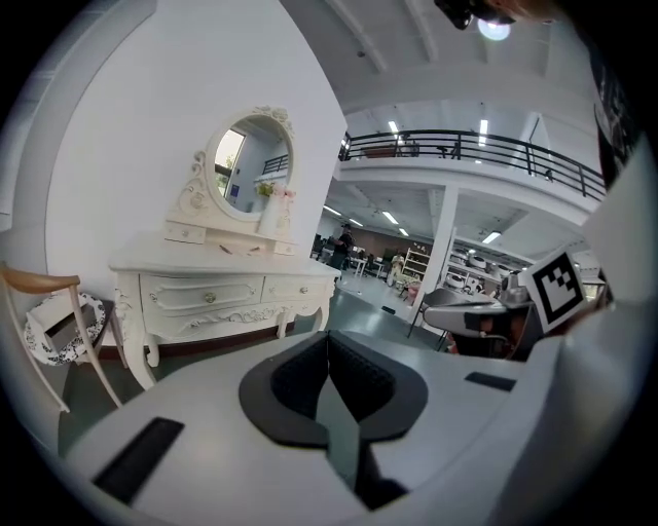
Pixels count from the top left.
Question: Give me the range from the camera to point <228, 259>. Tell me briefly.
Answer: Approximately 50.3 centimeters.

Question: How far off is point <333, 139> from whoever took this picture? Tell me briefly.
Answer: 109.2 centimeters, roughly.

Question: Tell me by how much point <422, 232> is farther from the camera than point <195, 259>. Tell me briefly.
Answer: Just about 463.3 centimeters.

